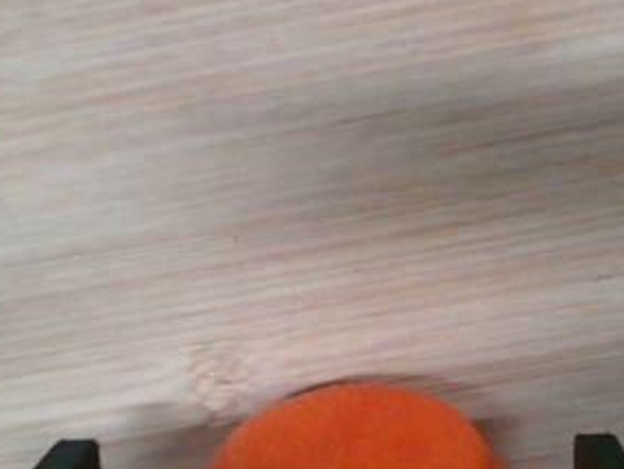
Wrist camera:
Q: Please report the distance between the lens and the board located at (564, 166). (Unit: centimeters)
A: 14.9 cm
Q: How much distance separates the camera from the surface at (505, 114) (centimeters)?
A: 14.7 cm
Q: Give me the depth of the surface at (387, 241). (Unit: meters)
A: 0.156 m
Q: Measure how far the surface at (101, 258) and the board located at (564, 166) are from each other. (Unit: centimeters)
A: 8.7 cm
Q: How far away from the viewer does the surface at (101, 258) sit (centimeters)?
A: 16.3 cm
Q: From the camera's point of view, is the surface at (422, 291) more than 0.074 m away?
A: yes
